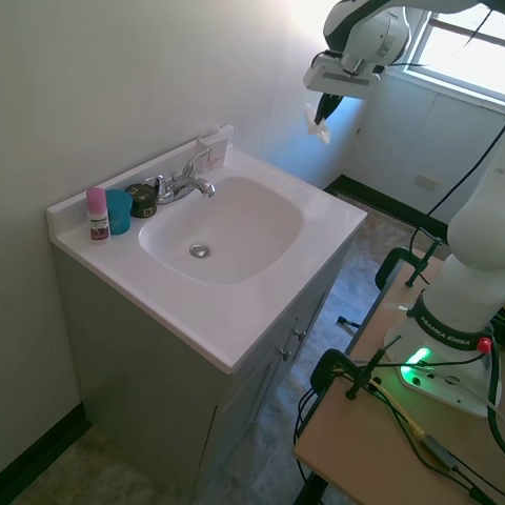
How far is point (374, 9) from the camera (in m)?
0.77
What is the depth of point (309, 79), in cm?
103.3
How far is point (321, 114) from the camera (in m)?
1.13
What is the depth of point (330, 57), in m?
1.01
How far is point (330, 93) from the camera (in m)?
1.08
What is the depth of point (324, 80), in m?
1.04
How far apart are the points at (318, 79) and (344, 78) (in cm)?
7.3
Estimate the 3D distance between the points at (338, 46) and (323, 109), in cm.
24.7
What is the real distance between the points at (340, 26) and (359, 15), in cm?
5.5
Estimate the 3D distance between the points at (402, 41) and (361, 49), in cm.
8.5
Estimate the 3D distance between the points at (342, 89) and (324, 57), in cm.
10.8
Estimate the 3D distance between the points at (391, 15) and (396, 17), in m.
0.01
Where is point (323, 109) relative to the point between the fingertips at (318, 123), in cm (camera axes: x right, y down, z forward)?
0.3, -2.3, -4.7
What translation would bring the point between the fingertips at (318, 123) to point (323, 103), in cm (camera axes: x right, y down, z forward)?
0.1, -3.7, -5.3
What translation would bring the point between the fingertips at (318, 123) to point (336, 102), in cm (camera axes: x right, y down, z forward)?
3.4, -3.9, -5.7
